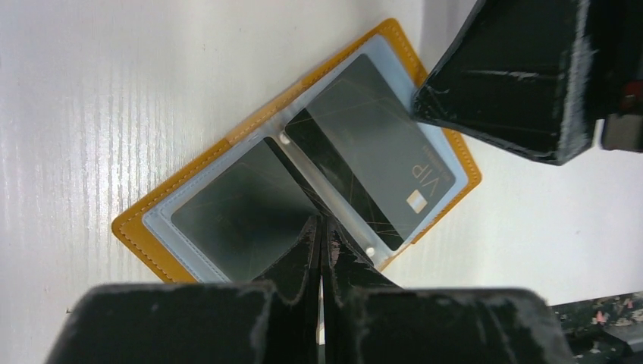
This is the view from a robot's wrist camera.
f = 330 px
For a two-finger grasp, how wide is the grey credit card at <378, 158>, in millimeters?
Roughly 53 mm.

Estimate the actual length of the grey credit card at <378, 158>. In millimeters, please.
around 85 mm

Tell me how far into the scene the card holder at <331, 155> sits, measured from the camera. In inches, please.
6.1 in.

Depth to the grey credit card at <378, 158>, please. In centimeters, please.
Around 16.3 cm.

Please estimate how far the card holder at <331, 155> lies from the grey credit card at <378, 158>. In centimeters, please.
About 2.5 cm, straight-line.

